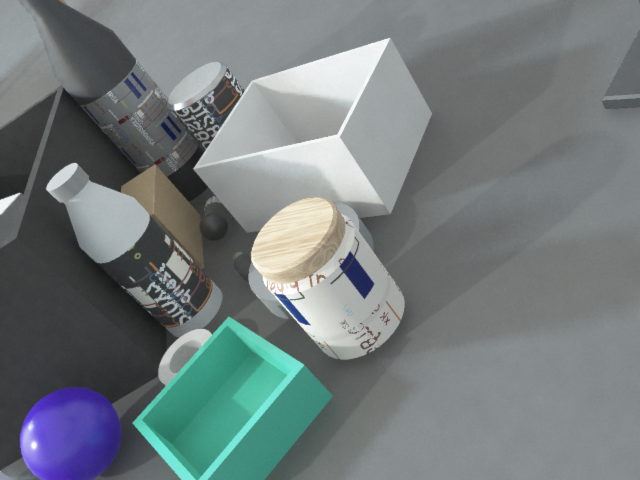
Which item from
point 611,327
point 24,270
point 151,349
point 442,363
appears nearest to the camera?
point 611,327

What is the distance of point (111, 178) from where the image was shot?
71.8cm

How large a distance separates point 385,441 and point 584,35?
39.9 cm

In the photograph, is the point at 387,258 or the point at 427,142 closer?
the point at 387,258

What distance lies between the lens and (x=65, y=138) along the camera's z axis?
0.670 m

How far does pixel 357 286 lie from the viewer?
451 mm

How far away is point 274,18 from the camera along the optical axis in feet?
3.516

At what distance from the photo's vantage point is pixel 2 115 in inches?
62.86

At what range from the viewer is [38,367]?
1.867 ft

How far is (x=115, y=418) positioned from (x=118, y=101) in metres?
0.332

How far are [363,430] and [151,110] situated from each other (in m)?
0.438

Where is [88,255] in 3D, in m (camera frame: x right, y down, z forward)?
(-0.191, 0.013, 0.584)

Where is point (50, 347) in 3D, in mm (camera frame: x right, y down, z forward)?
(-213, 85, 560)

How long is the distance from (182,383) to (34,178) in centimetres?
21.0

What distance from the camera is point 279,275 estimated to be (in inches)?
17.25

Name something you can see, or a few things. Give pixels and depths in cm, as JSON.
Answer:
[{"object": "jar", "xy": [328, 278], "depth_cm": 43.8}, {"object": "ball", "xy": [70, 435], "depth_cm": 50.5}]

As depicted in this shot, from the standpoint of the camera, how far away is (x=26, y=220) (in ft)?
1.727

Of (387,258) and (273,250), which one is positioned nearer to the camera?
(273,250)
